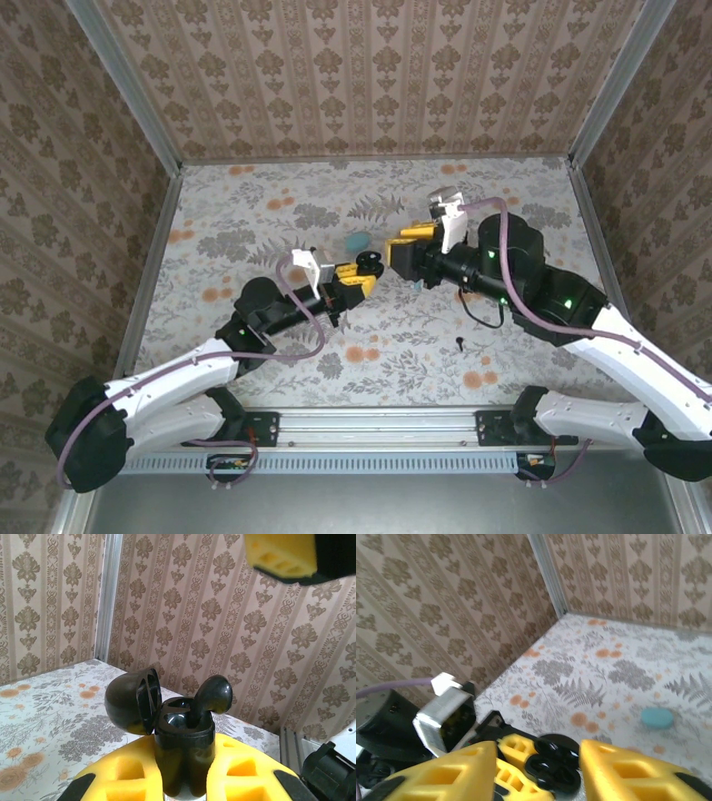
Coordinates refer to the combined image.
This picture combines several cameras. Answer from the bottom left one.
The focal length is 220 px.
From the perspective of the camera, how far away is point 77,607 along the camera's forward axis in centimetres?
73.5

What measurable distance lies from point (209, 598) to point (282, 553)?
1.948ft

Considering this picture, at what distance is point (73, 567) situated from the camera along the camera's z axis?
2.184 ft

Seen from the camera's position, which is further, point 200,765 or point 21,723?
point 21,723

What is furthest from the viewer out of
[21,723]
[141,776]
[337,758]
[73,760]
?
[21,723]

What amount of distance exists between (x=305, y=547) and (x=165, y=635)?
0.670m

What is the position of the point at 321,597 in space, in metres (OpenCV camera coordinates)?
(0.378, -0.188, 0.571)

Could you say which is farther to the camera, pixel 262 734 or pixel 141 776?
pixel 262 734

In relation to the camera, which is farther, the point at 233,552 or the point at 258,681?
the point at 258,681

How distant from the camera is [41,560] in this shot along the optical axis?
0.577m

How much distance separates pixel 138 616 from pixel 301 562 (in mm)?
727

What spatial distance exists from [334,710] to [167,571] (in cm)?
67.2

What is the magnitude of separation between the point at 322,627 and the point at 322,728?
0.998 feet

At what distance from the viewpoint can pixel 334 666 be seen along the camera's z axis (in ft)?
1.961

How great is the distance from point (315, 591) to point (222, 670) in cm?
34.2

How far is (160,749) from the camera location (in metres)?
0.080

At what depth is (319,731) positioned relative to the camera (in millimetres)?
655

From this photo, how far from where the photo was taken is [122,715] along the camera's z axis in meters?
0.085

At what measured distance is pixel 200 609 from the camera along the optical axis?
706 millimetres

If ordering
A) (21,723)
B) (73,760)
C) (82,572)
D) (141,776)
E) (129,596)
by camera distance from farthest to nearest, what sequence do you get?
(129,596)
(82,572)
(21,723)
(73,760)
(141,776)

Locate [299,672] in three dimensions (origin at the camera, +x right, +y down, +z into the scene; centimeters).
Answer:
(35.4, 1.5, 63.7)

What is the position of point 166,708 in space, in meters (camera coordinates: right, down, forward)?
(-0.006, 0.018, 0.096)

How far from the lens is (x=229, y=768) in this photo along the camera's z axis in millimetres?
77
